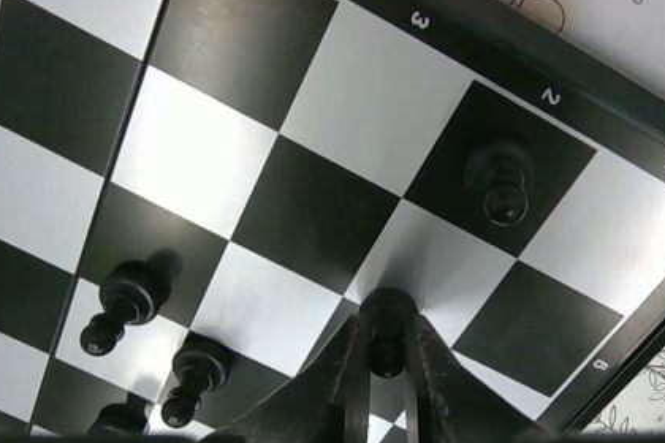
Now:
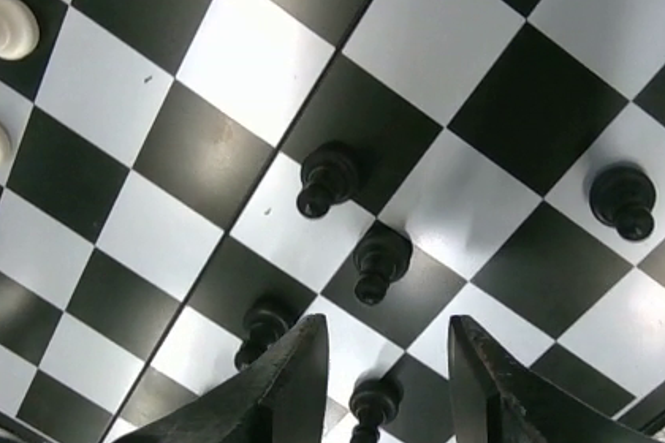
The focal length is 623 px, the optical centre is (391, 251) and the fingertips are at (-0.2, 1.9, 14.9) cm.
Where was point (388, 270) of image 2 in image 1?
[201, 386]
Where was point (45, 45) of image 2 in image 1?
out of view
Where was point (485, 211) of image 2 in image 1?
[290, 312]
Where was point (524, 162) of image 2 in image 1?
[315, 265]
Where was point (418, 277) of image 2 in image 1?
[241, 380]
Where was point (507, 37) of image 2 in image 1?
[265, 150]
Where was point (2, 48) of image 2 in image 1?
out of view
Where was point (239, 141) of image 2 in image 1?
[39, 272]
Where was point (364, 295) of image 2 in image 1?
[170, 418]
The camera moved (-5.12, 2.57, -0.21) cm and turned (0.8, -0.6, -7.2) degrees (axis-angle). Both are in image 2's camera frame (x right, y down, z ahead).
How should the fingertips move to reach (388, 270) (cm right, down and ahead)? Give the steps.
Same point in image 1: (201, 386)
Lens distortion: small
Without the rotation = (201, 386) rotated by (-0.8, 0.6, 7.2) degrees = (192, 370)
Parallax in x = 192 - 388 = -196 px
Pixels from centre = 192 - 391 = -199 px
Depth = (focal length × move right - pixels from centre × move ahead) / parallax = (623 × (-5.12) - (-199) × (-0.21)) / (-196) = (-3189.76 - 41.79) / (-196) = -3231.55 / (-196) = 16.5 cm
Right of the camera = (x - centre x) × depth / focal length = (388 - 391) × 16.5 / 623 = -0.1 cm
Down from the camera = (y - centre y) × depth / focal length = (270 - 251) × 16.5 / 623 = 0.5 cm
From the fingertips = (right, down, depth) - fingertips = (-0.1, 0.5, 16.5) - (-0.2, 1.9, 14.9) = (0.1, -1.4, 1.6) cm
Between the fingers? no
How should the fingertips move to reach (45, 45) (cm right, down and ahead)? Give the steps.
Same point in image 1: out of view, so can't triangulate
Depth by eye ≈ 16.3 cm
Right of the camera ≈ -9.2 cm
Down from the camera ≈ -5.5 cm
From the fingertips = (right, down, depth) - fingertips = (-9.2, -5.5, 16.3) - (-0.2, 1.9, 14.9) = (-9.0, -7.4, 1.4) cm
Between the fingers? no
